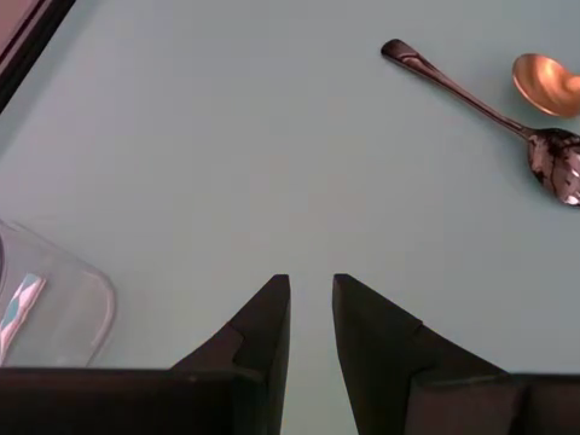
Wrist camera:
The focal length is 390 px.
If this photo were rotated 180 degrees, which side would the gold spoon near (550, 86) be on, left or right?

left

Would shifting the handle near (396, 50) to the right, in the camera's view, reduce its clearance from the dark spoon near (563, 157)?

yes

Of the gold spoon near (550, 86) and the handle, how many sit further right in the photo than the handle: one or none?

one

